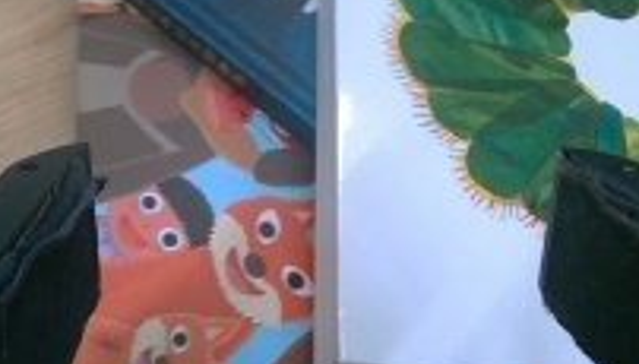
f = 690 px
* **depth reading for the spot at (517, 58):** 0.166 meters
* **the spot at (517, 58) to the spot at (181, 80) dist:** 0.080 meters
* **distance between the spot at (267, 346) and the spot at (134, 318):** 0.028 meters
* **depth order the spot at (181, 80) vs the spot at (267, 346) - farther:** the spot at (181, 80)
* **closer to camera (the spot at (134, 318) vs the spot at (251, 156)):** the spot at (134, 318)
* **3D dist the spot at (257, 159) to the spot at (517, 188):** 0.058 meters
